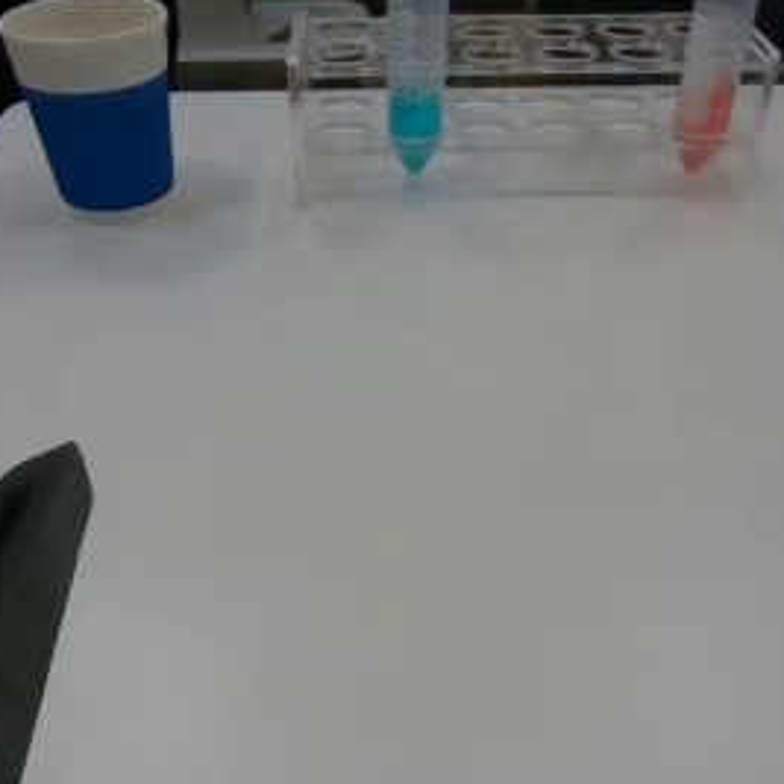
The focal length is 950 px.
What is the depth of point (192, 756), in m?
0.259
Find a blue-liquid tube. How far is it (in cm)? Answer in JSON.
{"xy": [412, 113], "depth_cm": 47.1}
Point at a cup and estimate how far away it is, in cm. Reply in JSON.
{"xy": [86, 39], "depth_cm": 41.0}
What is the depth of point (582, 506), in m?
0.328
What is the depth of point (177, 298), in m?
0.429
